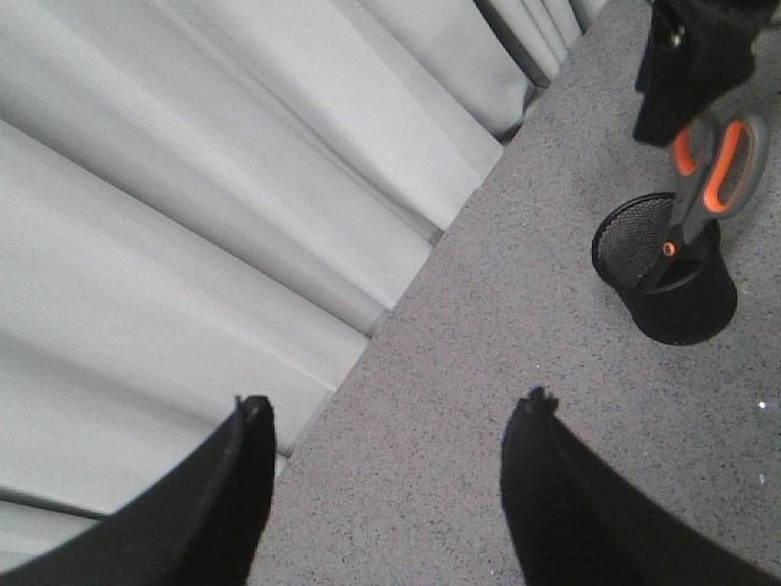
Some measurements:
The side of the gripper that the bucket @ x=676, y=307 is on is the right.
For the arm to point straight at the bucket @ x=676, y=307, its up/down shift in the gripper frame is 10.9 cm down.
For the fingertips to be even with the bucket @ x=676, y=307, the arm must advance 30.3 cm.
